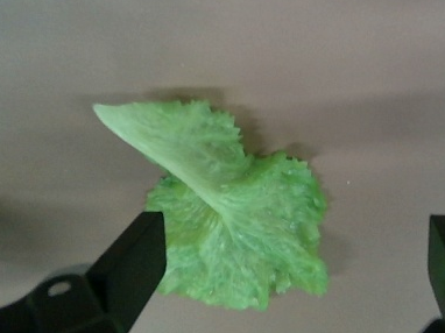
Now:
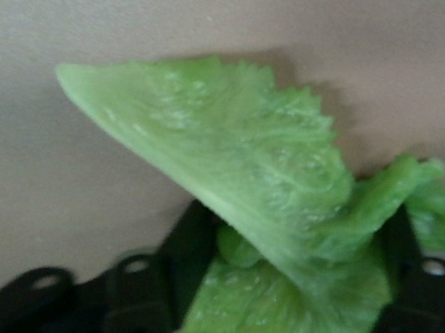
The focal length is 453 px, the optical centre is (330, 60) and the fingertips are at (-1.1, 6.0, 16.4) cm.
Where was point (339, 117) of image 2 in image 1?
[246, 125]
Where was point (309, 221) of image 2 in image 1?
[225, 178]
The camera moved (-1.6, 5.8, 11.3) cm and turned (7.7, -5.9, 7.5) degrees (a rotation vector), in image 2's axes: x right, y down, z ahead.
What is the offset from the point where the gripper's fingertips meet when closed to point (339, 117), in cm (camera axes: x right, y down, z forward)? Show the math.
Same point in image 1: (246, 125)
Lens distortion: small
Without the rotation = (246, 125) rotated by (-7.7, 5.9, -7.5) degrees = (305, 195)
Parallax in y = 195 - 117 = 78 px
Pixels from centre = 195 - 60 = 135 px
Depth = (focal length × move down - pixels from centre × move ahead) / parallax = (453 × 5.8 - 135 × 11.3) / 78 = (2627.4 - 1525.5) / 78 = 1101.9 / 78 = 14.1 cm
Right of the camera = (x - centre x) × depth / focal length = (339 - 330) × 14.1 / 453 = 0.3 cm
Down from the camera = (y - centre y) × depth / focal length = (117 - 60) × 14.1 / 453 = 1.8 cm
Offset = (right, down, depth) - fingertips = (0.3, 1.8, 14.1) - (-1.1, 6.0, 16.4) = (1.4, -4.2, -2.3) cm
If I closed now, would that point be between the fingertips? no
